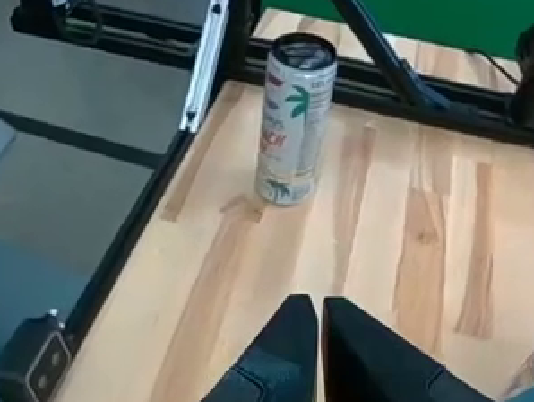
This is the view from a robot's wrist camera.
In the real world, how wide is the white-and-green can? 2.2 in.
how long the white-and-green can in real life 6.1 in.
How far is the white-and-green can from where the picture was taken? 18.6 in.
